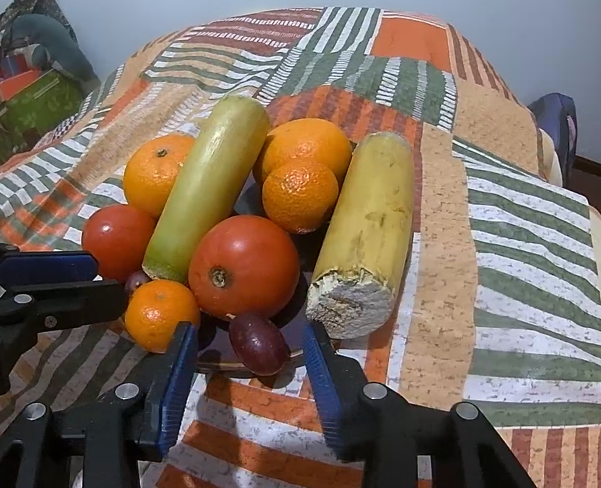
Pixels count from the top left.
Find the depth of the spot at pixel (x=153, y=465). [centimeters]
Around 10.0 centimeters
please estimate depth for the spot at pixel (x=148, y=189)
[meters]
Around 0.172 meters
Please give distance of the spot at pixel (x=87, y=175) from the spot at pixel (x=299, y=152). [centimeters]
Around 23.7 centimeters
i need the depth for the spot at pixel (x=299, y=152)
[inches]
Around 6.7 inches
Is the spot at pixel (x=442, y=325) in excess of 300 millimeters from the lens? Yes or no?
No
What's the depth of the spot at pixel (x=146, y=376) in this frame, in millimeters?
Around 80 millimeters
